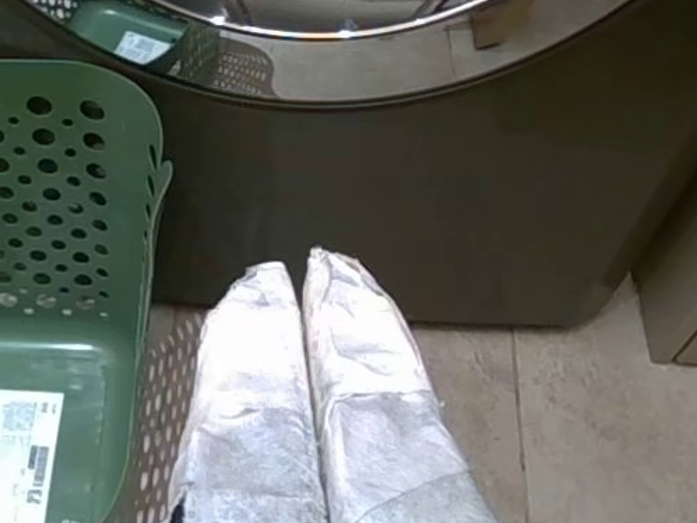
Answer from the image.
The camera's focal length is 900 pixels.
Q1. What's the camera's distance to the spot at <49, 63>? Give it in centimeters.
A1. Looks like 62.3 cm.

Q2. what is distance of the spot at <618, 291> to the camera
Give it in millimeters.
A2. Close to 950 mm.

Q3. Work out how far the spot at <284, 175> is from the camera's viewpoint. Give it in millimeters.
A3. The depth is 718 mm.

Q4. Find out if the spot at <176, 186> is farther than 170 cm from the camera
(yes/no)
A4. no

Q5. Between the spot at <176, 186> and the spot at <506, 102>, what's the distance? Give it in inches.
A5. Around 10.3 in, point to point.

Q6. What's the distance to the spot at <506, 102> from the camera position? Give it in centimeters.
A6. Close to 66.0 cm.

